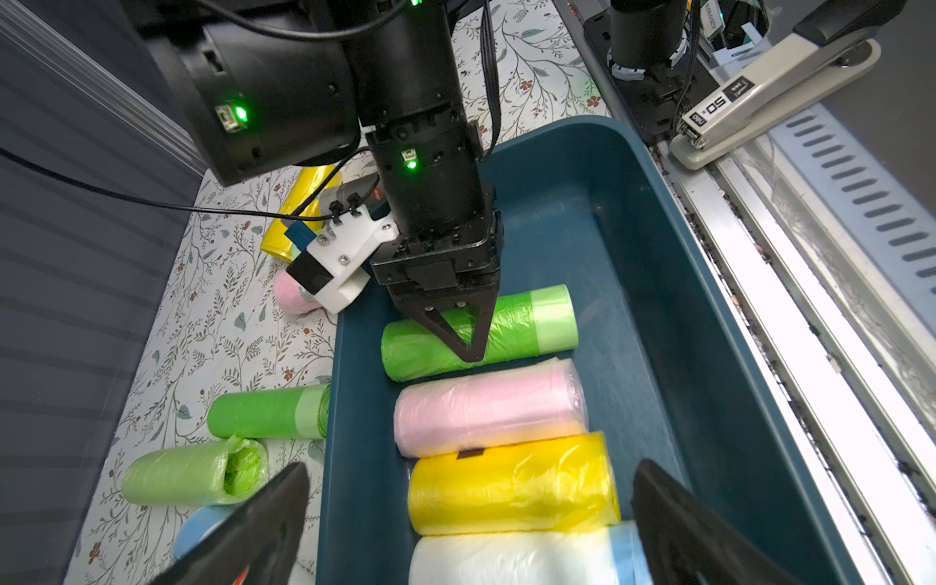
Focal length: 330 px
which way in the cam pic up or down so the jaws face the stapler located at (770, 86) Up.
Is the yellow roll located at (511, 486) left or right of the robot hand? Right.
From the wrist cam's point of view, where is the white-and-blue roll located at (511, 556) relative to the gripper's aim, horizontally and vertically? Roughly is fine. Right by 0.02 m; down by 0.11 m.
Tell me how far into the scene the pink roll located at (487, 405) sits, measured from the camera. Roughly is fine. 0.21 m.
